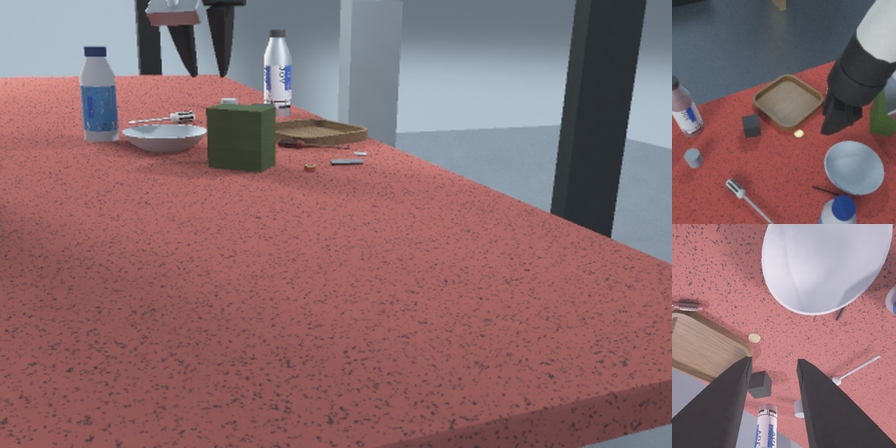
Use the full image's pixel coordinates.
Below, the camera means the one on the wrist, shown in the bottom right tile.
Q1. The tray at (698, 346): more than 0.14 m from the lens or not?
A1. Yes.

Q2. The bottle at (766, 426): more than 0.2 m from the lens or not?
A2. Yes.

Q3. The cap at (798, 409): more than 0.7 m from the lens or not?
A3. No.

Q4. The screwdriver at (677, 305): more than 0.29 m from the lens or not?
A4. No.

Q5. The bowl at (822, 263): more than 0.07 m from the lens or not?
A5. Yes.

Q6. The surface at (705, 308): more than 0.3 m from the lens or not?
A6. No.

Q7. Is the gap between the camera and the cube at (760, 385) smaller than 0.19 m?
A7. No.

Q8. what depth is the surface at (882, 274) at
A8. About 0.17 m.

